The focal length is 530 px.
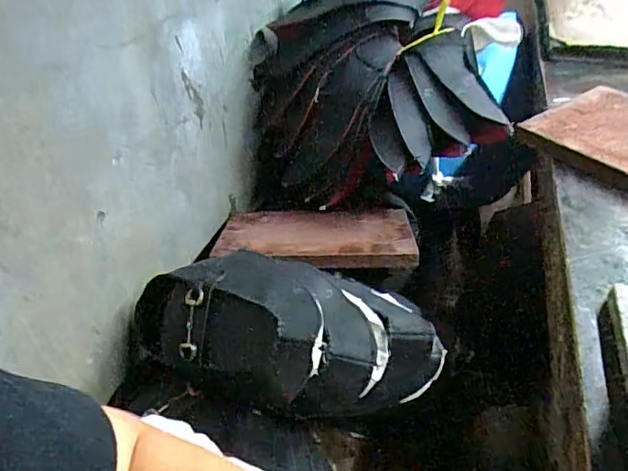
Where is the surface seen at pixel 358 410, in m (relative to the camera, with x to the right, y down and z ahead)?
(0.048, 0.191, 0.578)

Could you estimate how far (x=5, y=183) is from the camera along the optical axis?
1.490 feet

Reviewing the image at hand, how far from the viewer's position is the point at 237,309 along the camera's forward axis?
0.52m

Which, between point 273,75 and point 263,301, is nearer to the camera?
point 263,301

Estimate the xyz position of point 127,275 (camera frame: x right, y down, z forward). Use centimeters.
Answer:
(-22.3, 4.8, 63.7)

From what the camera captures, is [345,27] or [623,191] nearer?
[623,191]

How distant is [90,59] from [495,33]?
60.6 cm

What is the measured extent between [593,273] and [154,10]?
0.54 metres

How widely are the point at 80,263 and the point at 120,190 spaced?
9.6 centimetres

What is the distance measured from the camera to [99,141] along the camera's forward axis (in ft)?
1.85

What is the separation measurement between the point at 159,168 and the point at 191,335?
237 millimetres

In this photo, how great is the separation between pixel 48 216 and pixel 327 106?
46.4 cm

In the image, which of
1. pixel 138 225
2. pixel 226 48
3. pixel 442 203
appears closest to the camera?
pixel 138 225

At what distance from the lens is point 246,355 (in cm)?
51.9

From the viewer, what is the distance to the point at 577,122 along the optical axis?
657mm

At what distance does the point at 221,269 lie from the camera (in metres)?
0.58

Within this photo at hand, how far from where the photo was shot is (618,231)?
533 millimetres

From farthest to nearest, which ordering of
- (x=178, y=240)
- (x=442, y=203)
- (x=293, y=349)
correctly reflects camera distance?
(x=442, y=203) → (x=178, y=240) → (x=293, y=349)

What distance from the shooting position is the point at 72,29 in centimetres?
51.1

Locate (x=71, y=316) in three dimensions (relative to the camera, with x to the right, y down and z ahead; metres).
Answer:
(-0.256, 0.086, 0.562)

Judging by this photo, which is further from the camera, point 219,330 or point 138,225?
point 138,225

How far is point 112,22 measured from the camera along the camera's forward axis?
55.2 centimetres

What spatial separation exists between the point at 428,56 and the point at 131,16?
1.387 ft
